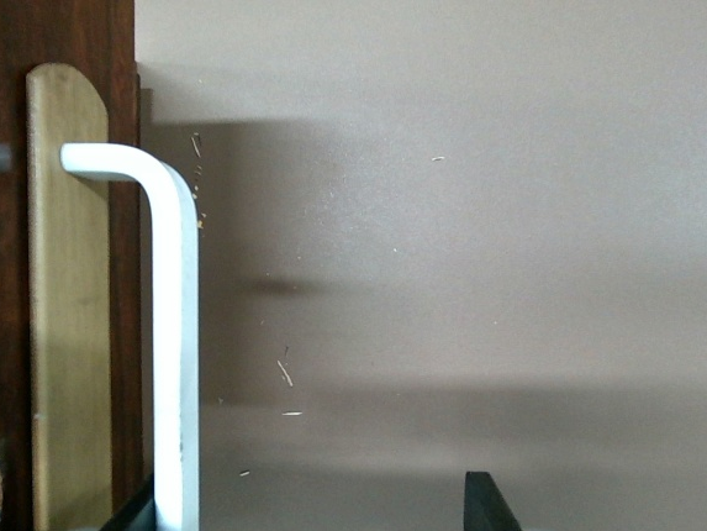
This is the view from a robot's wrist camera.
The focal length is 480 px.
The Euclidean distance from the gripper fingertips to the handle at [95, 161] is 4.8 inches.
